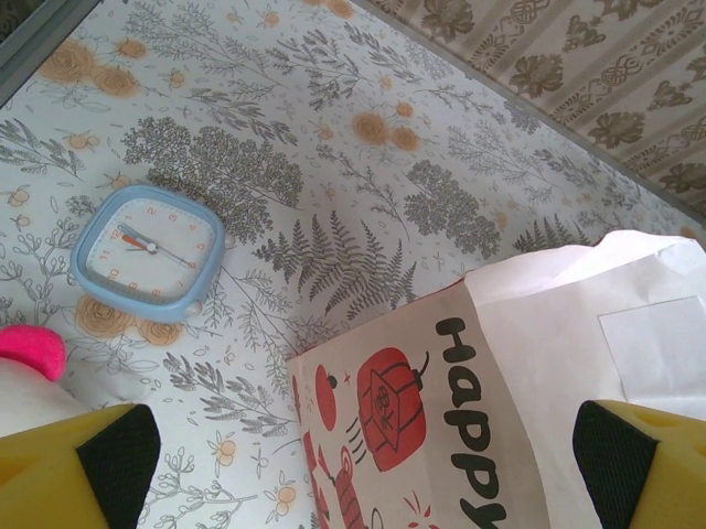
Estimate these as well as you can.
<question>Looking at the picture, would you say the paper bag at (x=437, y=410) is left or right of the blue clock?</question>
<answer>right</answer>
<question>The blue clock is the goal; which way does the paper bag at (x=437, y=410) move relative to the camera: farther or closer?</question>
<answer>farther</answer>
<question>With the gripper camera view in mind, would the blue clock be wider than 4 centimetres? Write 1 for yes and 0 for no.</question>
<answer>1</answer>
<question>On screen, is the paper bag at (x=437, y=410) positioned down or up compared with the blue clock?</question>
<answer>down</answer>
